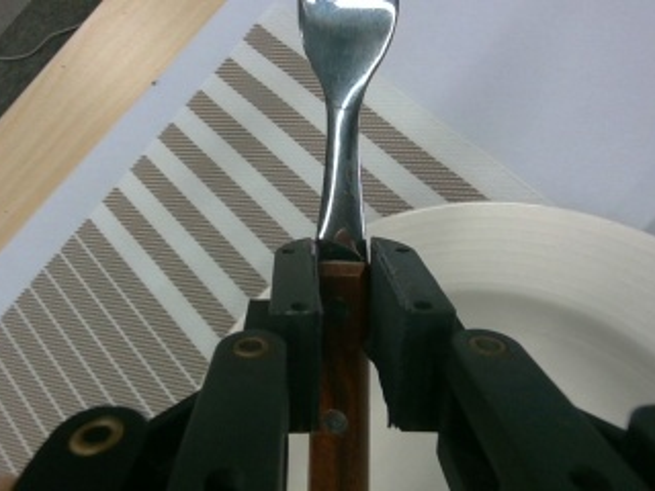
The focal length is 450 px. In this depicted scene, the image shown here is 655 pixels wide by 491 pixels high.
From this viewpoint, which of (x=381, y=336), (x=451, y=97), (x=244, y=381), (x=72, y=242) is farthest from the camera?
(x=72, y=242)

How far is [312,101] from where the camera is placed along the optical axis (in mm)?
216

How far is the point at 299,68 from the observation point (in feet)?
0.725

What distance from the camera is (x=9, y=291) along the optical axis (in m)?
0.234

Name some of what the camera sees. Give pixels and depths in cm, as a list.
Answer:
- mat (125, 246): 22.3 cm
- fork (342, 113): 9.8 cm
- plate (578, 307): 15.3 cm

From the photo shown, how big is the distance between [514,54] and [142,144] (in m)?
0.188

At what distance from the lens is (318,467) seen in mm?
93

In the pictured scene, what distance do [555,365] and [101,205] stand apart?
0.734 ft

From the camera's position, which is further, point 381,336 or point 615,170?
point 615,170

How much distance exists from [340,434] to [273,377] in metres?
0.038

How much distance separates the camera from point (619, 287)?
148 mm

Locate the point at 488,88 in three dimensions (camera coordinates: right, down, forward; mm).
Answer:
(71, -70, 201)

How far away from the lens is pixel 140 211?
0.225 meters

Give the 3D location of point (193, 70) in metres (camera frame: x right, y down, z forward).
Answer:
(-0.072, -0.094, 0.235)

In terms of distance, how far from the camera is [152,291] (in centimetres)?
21.5

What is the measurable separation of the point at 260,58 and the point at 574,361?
19.5 cm

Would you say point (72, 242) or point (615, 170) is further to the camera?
point (72, 242)

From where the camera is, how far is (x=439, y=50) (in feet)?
0.684
